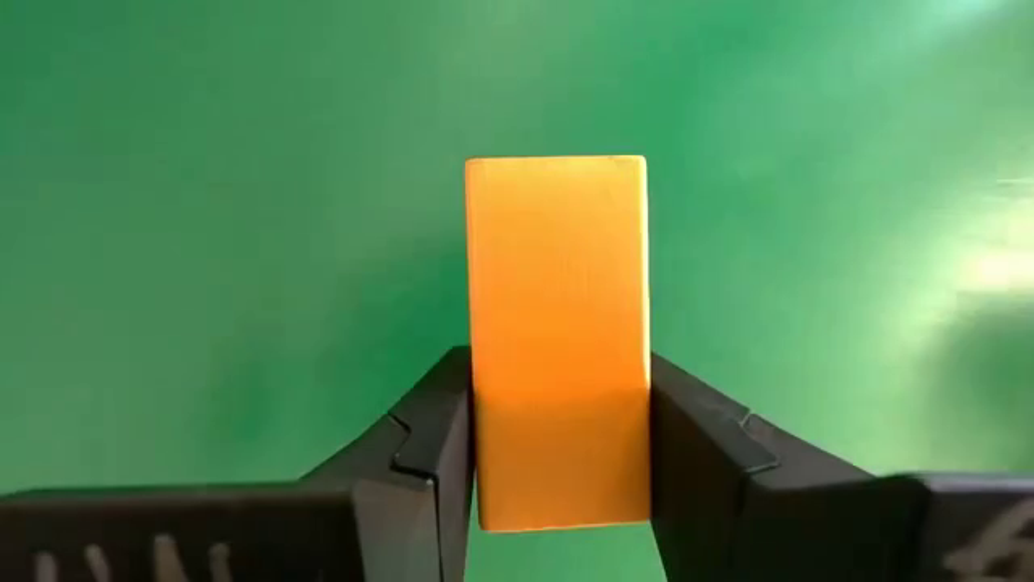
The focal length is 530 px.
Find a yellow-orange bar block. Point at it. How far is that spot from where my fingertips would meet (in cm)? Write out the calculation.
Where the fingertips would meet: at (565, 375), depth ≈ 10.9 cm
Yellow-orange bar block: at (554, 207), depth ≈ 8.3 cm
Forward = object depth - fingertip depth = 8.3 - 10.9 = -2.6 cm
Right of the fingertips ≈ -0.4 cm
Down from the fingertips ≈ -3.1 cm
Straight-line distance = sqrt(forward^2 + right^2 + down^2) = sqrt((-2.6)^2 + (-0.4)^2 + (-3.1)^2) = 4.1 cm
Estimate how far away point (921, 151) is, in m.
0.171
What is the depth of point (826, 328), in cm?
16.0
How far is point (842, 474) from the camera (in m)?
0.060
